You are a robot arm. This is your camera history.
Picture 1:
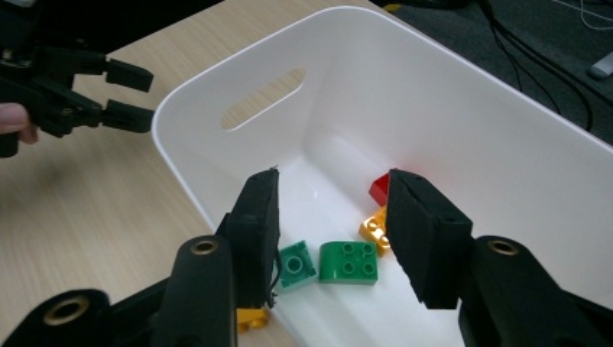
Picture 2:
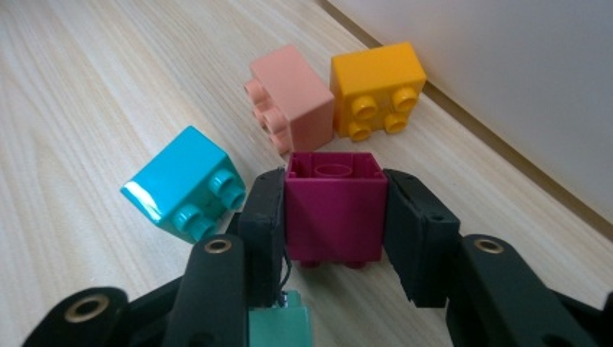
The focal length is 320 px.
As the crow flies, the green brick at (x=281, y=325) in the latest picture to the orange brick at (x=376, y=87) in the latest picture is 3.3in.
